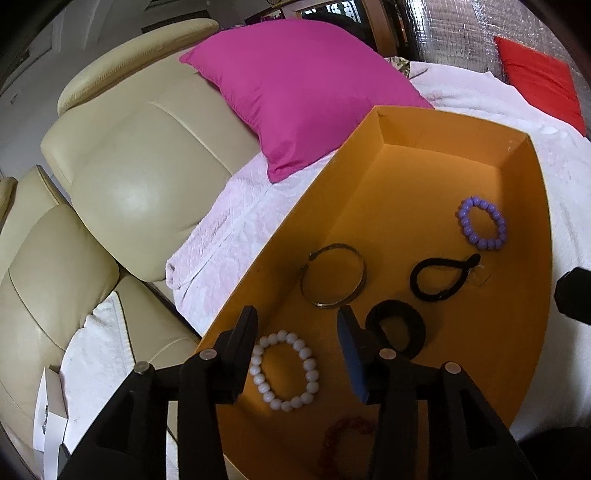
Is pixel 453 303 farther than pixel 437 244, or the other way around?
pixel 437 244

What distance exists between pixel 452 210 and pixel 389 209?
0.067m

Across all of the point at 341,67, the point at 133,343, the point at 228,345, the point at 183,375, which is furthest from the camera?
the point at 341,67

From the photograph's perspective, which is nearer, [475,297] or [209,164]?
[475,297]

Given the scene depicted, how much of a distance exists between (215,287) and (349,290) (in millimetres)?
165

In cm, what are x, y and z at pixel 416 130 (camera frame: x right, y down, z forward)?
(15.1, -15.4, 22.4)

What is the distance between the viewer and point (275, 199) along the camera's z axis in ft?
0.980

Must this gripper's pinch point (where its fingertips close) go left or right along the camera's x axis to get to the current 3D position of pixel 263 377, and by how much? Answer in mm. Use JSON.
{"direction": "left", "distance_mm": 26}

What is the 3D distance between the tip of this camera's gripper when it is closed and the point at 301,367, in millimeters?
65

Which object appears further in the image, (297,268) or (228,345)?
(297,268)

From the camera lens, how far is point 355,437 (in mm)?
118

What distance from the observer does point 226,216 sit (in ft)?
1.046

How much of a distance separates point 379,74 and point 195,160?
1.201 ft

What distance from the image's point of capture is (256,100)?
0.914 ft

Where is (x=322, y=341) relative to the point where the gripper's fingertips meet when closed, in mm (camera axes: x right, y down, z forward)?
(22, 35, 40)

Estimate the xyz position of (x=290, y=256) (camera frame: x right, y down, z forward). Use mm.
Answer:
(-4, 2, 197)

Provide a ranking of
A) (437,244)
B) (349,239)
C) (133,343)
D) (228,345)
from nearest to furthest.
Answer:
(228,345) → (437,244) → (349,239) → (133,343)

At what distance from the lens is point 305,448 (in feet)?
0.409

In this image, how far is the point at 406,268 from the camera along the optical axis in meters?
0.173

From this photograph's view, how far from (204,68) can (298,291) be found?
418 mm

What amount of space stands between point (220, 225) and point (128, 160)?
206 millimetres

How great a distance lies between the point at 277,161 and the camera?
1.053 feet

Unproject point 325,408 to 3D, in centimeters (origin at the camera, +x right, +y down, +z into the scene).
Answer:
(2.2, 11.5, 14.0)

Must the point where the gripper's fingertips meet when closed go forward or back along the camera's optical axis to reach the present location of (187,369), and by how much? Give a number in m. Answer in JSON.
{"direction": "back", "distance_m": 0.066}

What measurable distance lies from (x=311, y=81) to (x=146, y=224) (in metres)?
0.337

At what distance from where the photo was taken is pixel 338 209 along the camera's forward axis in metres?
0.229

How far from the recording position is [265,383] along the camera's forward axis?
165 mm
